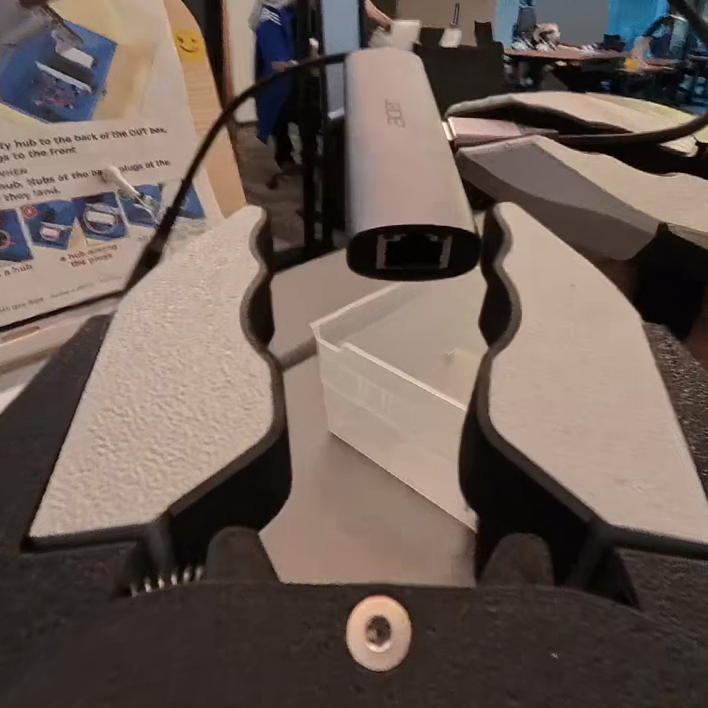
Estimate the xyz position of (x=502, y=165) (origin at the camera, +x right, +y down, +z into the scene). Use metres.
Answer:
(0.041, -0.052, 0.140)

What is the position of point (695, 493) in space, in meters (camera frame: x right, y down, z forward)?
(0.041, 0.016, 0.068)

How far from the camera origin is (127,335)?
0.090 metres

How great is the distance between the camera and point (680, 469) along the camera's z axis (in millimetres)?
70

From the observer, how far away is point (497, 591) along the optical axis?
0.057 meters

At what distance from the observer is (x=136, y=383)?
3.25 inches

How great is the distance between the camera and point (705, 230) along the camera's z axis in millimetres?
139

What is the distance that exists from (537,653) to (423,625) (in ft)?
0.033

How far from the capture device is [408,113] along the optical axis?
0.465ft

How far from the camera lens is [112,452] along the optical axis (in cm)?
7.5

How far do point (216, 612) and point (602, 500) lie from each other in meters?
0.043

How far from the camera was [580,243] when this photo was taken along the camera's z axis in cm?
14.6

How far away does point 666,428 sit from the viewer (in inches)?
2.94

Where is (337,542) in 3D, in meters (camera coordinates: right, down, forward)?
(-0.008, 0.115, 0.393)
